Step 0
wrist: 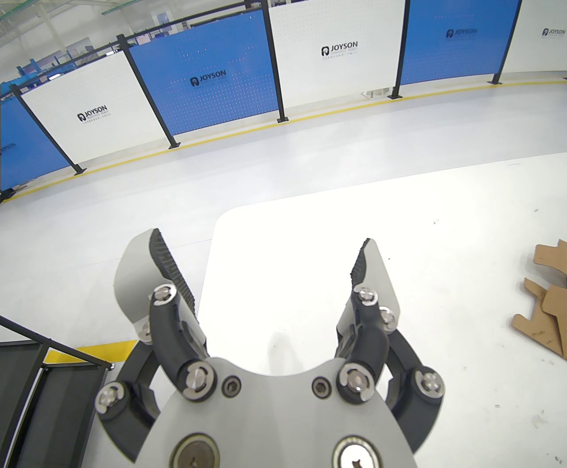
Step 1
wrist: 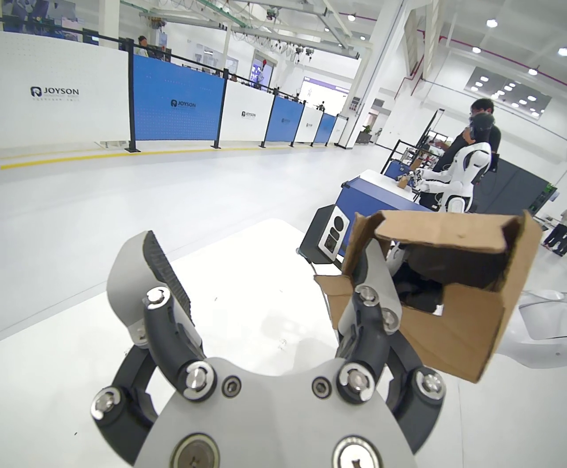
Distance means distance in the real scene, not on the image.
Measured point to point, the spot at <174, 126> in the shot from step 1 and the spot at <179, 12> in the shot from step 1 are 4.55 metres apart.
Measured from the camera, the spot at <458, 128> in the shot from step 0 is 1.83 metres away.
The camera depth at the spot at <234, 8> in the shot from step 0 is 1.93 metres.
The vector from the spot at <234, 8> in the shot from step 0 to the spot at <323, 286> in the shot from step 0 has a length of 2.90 metres.
